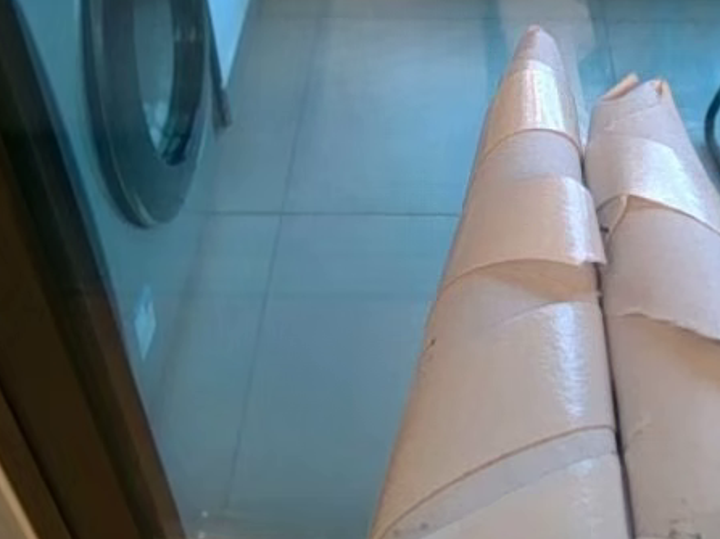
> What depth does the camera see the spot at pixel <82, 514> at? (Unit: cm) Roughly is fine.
103 cm.
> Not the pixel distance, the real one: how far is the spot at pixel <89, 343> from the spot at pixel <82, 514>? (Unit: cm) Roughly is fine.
24 cm.
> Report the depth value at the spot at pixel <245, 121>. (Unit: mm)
738 mm.
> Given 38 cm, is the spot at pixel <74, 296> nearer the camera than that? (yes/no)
No.
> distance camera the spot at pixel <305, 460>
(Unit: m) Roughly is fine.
1.04 m.
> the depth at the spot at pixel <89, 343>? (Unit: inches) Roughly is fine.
34 in.
